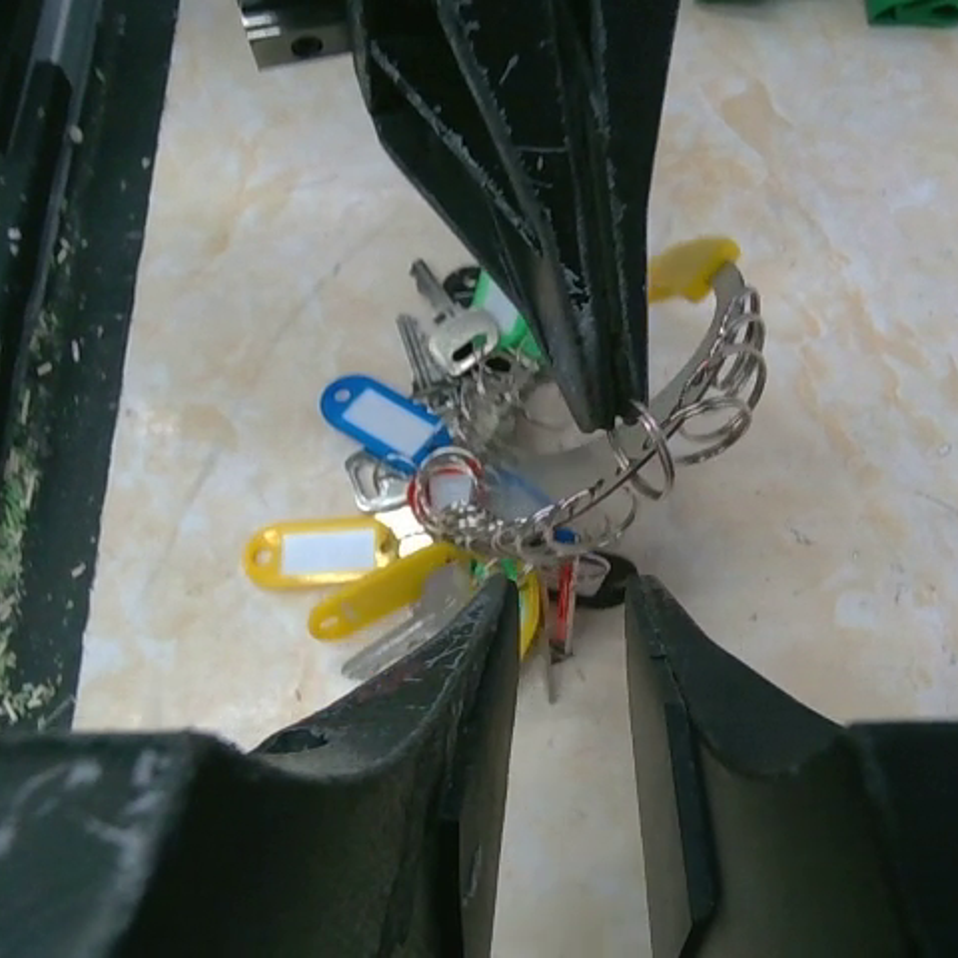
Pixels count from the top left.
fingertips → the yellow tag at (306, 553) (metres): 0.13
